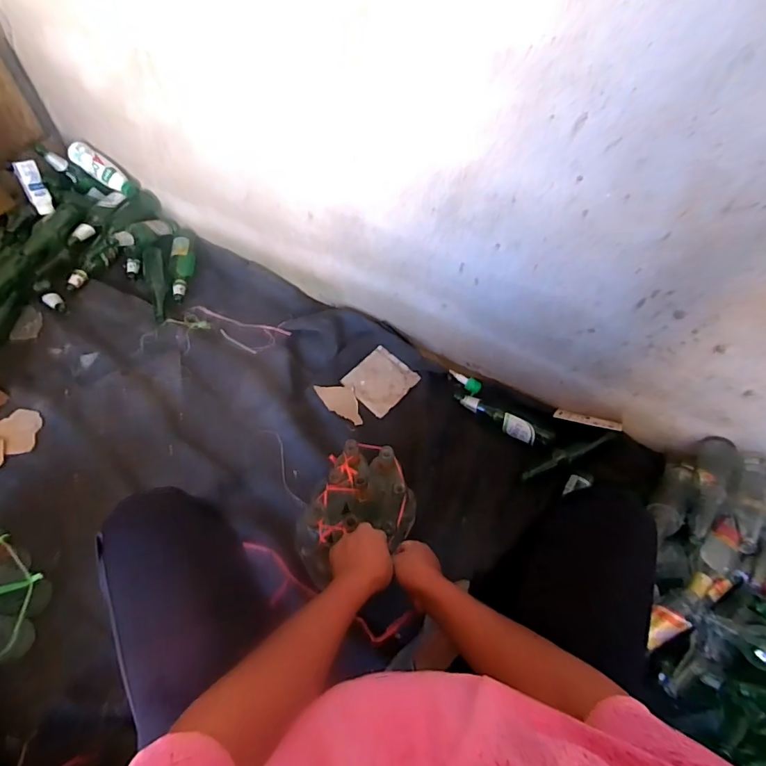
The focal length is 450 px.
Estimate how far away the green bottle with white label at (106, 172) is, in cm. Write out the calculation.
Opposite edges: (69, 144), (135, 193)
Actual size ≈ 23.6 cm
Size in the image = √((135 - 69)² + (193 - 144)²) = 82 px
Depth = focal length × actual size / size in the image = 450 × 23.6 / 82 = 129.5 cm
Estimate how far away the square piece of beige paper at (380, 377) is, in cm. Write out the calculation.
Opposite edges: (359, 401), (400, 360)
Actual size ≈ 15.5 cm
Size in the image = √((400 - 359)² + (401 - 360)²) = 58 px
Depth = focal length × actual size / size in the image = 450 × 15.5 / 58 = 120.3 cm
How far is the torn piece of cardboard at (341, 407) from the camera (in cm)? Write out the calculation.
Opposite edges: (313, 388), (360, 415)
Actual size ≈ 13.9 cm
Size in the image = √((360 - 313)² + (415 - 388)²) = 54 px
Depth = focal length × actual size / size in the image = 450 × 13.9 / 54 = 115.8 cm
